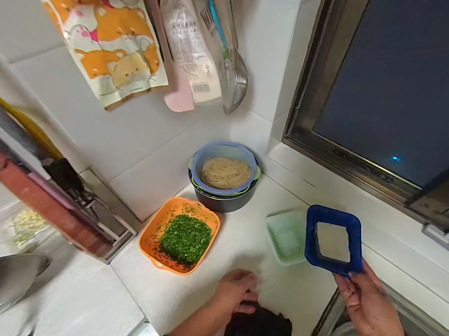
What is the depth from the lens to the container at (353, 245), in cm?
49.6
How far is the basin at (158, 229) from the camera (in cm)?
66.4
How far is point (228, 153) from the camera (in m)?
0.674
